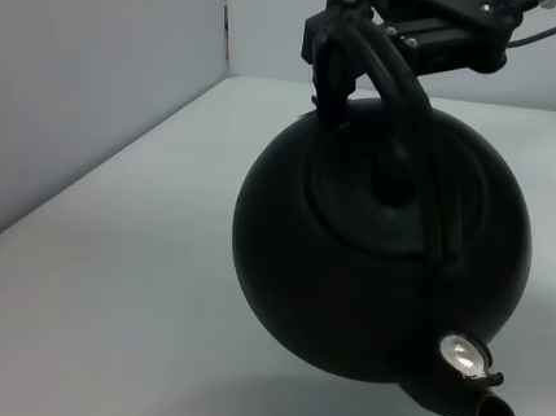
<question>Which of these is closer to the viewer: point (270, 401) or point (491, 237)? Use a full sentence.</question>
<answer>Of the two, point (270, 401) and point (491, 237), the one nearest the camera is point (491, 237).</answer>
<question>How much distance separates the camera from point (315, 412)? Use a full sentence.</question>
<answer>From the viewpoint of this photo, point (315, 412) is 16 inches away.</answer>
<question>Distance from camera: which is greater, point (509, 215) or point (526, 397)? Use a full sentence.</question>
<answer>Comparing how far point (509, 215) and point (526, 397) are from the camera, the farther is point (526, 397).</answer>
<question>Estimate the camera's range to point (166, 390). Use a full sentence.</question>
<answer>Point (166, 390) has a depth from the camera of 16 inches.</answer>
